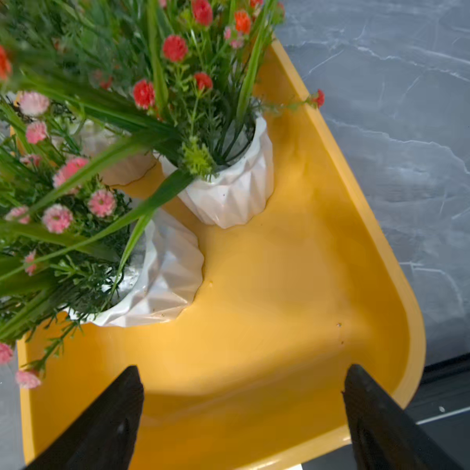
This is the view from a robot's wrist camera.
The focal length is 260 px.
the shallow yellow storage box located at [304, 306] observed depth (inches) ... 9
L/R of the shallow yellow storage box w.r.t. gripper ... right
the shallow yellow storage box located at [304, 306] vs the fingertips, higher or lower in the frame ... higher
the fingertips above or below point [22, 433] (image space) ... above
